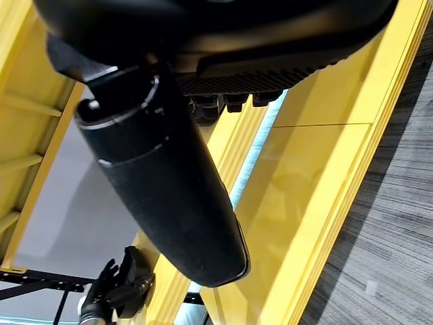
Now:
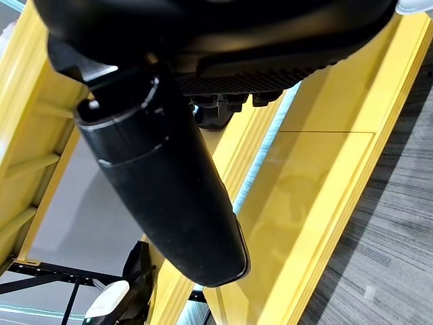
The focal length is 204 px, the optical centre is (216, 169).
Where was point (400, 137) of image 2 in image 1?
[397, 129]
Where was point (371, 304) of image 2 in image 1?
[373, 299]
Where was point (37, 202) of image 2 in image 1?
[20, 206]
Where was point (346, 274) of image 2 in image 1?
[346, 270]
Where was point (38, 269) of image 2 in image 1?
[24, 277]
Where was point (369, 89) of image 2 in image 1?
[364, 80]
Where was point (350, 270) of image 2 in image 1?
[350, 265]
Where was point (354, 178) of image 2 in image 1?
[353, 169]
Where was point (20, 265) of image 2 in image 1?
[5, 273]
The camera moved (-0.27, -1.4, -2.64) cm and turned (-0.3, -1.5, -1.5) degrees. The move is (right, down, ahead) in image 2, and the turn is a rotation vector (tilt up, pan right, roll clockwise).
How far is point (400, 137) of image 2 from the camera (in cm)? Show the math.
Same point in image 1: (397, 129)
Lens distortion: small
Corrected for the turn = (397, 129) rotated by (0.3, 1.5, 1.5) degrees = (408, 132)
Parallax in x = 408 − 400 = 8 px, too small to triangulate
Estimated depth ≈ 68.8 cm
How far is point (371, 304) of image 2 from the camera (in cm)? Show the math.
Same point in image 1: (373, 299)
Lens distortion: small
Corrected for the turn = (373, 299) rotated by (0.3, 1.5, 1.5) degrees = (378, 304)
Parallax in x = 378 − 371 = 7 px, too small to triangulate
Estimated depth ≈ 59.1 cm
